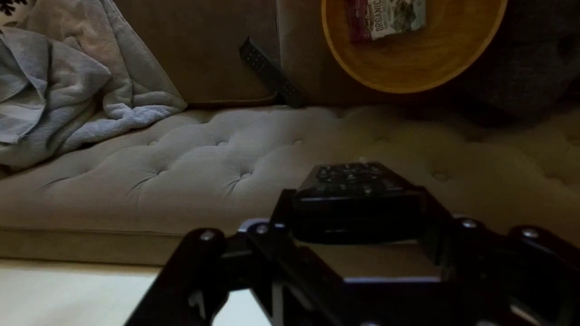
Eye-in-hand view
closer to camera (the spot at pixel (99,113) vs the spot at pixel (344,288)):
The spot at pixel (344,288)
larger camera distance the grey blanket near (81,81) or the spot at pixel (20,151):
The grey blanket near (81,81)
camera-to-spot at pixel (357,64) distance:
63.6 centimeters
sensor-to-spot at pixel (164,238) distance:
57.3 centimeters
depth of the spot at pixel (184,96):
81.7 centimeters
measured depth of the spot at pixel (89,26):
74.4 centimeters
